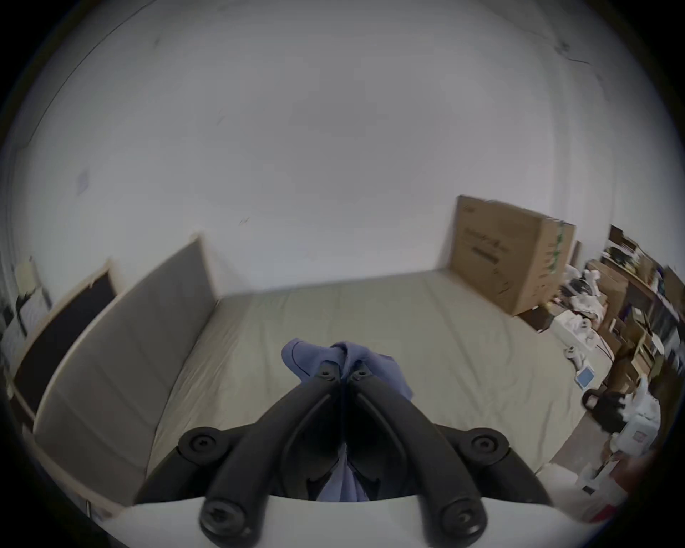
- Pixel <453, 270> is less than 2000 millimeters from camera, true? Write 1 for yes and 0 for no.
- 1
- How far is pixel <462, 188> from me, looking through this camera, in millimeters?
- 1096 millimeters
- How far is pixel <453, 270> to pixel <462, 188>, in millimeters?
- 542 millimeters
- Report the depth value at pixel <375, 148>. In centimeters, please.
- 91.0 centimeters
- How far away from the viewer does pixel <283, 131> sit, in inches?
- 31.0 inches
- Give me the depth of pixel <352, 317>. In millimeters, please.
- 871 millimeters
